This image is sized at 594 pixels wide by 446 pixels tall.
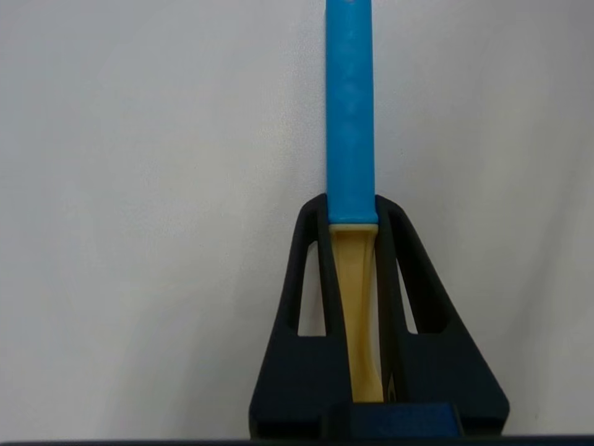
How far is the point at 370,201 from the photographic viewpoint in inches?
4.39

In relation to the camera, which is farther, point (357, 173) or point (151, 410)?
point (151, 410)

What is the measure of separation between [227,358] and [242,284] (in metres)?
0.026

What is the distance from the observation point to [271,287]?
0.449ft

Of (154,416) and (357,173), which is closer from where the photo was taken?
(357,173)

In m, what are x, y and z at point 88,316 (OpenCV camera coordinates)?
(-0.072, 0.032, 0.142)

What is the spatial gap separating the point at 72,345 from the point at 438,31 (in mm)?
166

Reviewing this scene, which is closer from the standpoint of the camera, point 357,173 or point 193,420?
point 357,173

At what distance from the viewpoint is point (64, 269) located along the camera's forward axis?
14.2 centimetres

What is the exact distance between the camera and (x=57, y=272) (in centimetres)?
14.2

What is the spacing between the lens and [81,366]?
0.142m

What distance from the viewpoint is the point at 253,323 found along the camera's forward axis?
0.137 metres

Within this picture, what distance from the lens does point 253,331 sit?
137 mm

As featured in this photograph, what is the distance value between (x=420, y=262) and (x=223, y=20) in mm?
105

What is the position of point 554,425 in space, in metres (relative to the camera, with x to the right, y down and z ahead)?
(0.088, 0.070, 0.130)

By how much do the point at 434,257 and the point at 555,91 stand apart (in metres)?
0.070

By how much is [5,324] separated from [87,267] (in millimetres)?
35

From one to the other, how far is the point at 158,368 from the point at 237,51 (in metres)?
0.112

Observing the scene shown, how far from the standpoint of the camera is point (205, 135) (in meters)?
0.139

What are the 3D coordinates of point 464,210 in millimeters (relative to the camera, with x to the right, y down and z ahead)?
(57, -4, 132)

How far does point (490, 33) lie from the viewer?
132 mm
